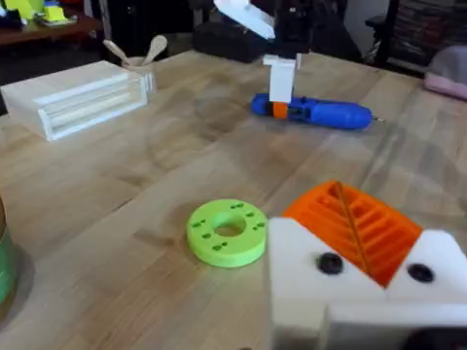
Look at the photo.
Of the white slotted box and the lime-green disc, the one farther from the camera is the white slotted box.
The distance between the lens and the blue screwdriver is 0.607 m.
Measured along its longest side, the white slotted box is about 0.237 m.
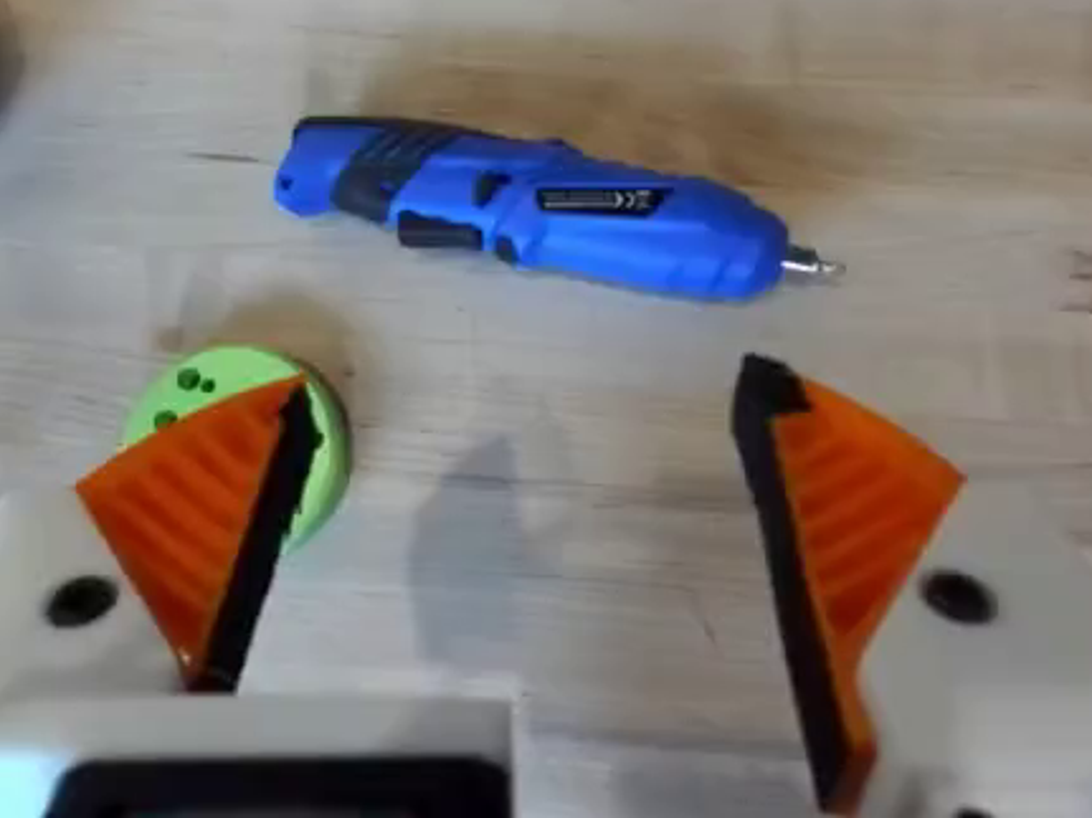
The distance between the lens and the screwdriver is 0.363 m.
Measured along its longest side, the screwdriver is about 0.226 m.
